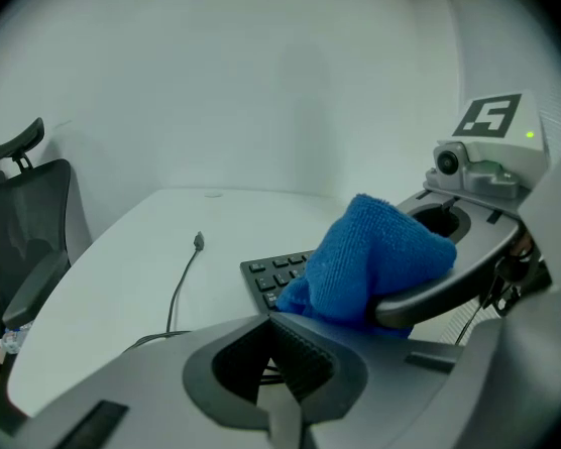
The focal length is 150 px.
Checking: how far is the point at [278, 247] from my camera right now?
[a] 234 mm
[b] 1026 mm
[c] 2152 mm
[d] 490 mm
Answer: a
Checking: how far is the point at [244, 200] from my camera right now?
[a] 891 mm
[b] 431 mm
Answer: b
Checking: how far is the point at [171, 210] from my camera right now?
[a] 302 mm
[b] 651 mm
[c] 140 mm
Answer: a
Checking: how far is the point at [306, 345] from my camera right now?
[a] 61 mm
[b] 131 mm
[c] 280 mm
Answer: a
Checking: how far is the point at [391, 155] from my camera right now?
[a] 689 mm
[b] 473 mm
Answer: a
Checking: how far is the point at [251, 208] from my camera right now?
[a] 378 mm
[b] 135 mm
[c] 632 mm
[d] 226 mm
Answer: a
